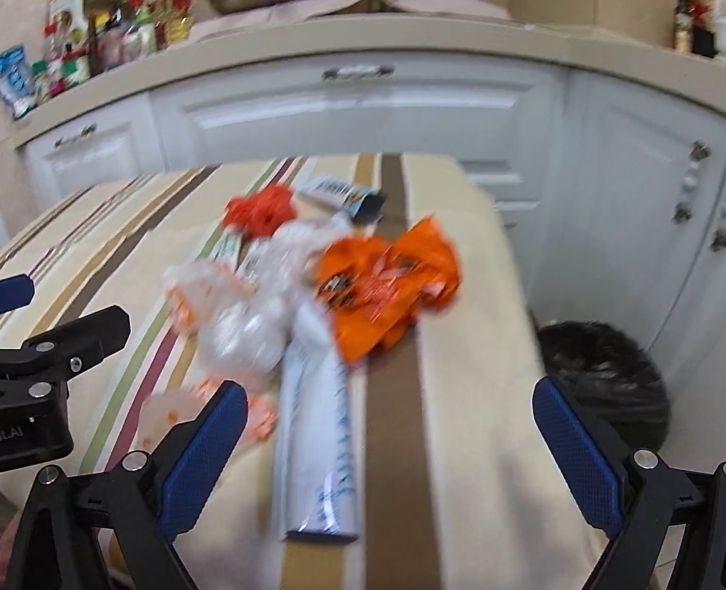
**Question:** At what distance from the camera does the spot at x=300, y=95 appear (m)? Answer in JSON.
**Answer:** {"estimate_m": 0.553}

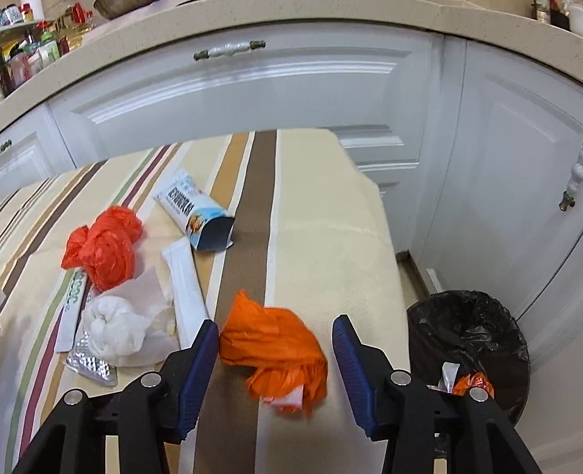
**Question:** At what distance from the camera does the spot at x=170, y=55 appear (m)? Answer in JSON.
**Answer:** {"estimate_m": 0.364}

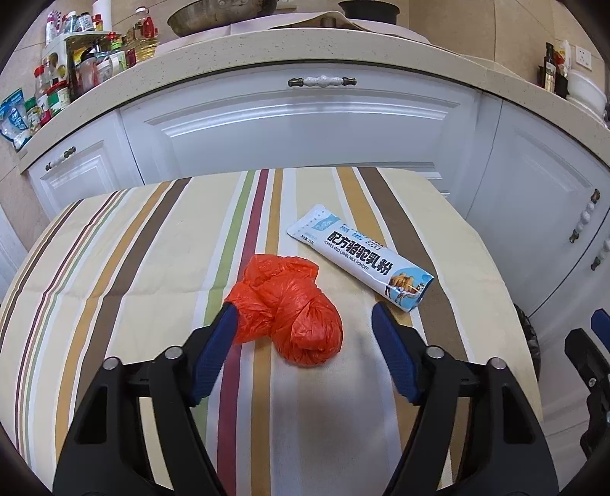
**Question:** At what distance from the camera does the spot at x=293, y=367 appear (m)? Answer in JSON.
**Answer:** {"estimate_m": 0.135}

